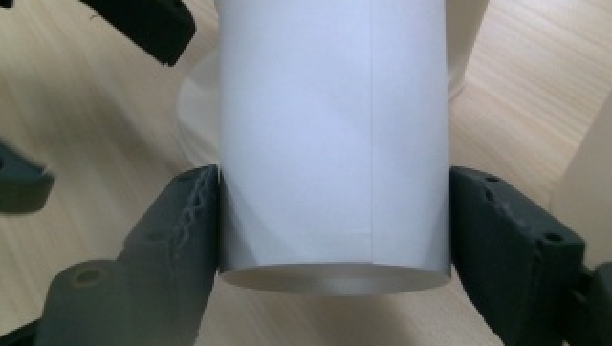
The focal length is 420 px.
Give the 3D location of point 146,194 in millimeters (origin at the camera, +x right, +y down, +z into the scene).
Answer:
(-66, 9, 169)

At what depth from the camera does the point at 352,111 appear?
0.07 meters

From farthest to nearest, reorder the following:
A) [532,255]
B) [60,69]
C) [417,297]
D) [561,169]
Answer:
[60,69]
[561,169]
[417,297]
[532,255]

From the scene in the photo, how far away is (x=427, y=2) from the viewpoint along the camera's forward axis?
0.287 ft

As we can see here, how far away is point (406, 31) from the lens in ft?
0.27

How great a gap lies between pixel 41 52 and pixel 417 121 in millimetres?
230

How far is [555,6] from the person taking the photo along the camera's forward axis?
25.2cm

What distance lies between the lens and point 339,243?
6.9 cm

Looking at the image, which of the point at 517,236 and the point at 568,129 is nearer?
the point at 517,236

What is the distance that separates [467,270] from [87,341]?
0.234ft

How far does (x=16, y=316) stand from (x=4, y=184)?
0.07 m

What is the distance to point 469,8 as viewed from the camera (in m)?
0.17

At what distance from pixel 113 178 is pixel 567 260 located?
0.535 ft

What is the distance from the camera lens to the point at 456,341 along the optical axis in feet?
0.44

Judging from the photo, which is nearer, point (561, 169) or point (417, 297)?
point (417, 297)

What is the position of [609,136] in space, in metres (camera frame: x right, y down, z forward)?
(0.094, -0.011, 0.130)

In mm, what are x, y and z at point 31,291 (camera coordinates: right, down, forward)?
(-95, 41, 141)

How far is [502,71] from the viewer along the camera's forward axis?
0.700 feet

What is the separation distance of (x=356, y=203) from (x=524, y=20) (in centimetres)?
22.9

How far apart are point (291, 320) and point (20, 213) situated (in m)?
0.09

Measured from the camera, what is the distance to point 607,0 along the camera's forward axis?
10.06 inches

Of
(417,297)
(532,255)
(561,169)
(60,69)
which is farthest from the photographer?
(60,69)

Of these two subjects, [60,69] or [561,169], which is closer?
[561,169]
